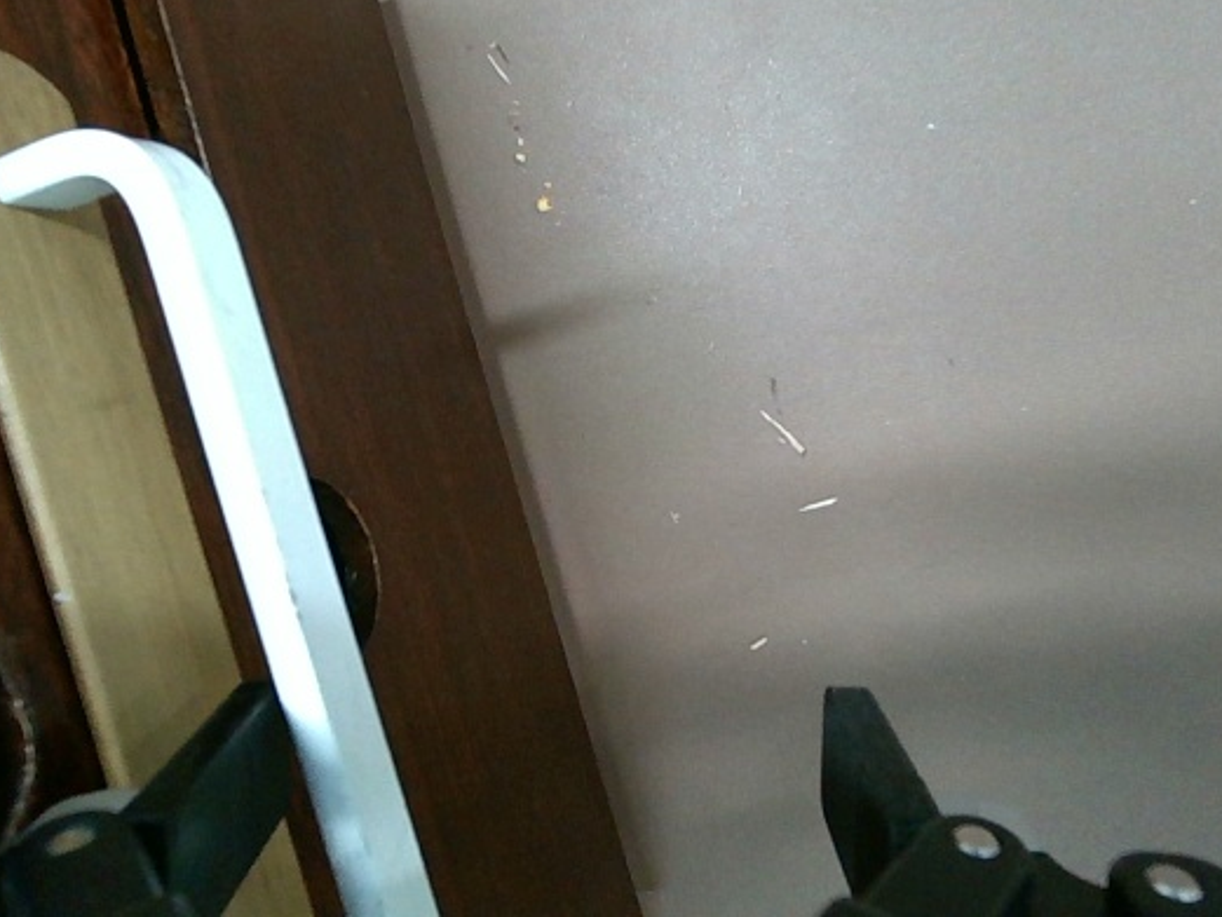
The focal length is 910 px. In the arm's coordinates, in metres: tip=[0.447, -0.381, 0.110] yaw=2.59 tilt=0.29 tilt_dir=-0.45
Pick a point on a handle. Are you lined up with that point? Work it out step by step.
Handle: pixel (209, 331)
Going straight down, the gripper lands at: (692, 522)
Offset right in the picture ≈ -0.039 m
Offset up in the picture ≈ 0.070 m
Picture right, in the arm's axes = (cos(yaw), sin(yaw)) = (cos(2.59), sin(2.59)) = (-0.852, 0.524)
Picture up, in the arm's axes = (-sin(yaw), cos(yaw)) = (-0.524, -0.852)
Move = offset right × picture right + offset up × picture up = -0.039 × (-0.852, 0.524) + 0.070 × (-0.524, -0.852) = (-0.003, -0.080) m
New position = tip + move = (0.447, -0.381) + (-0.003, -0.080) = (0.444, -0.461) m
Distance to move = √((-0.003)² + (-0.080)²) = 0.080 m
Lined up (within 0.02 m)? 0.080 ≥ 0.02, so no
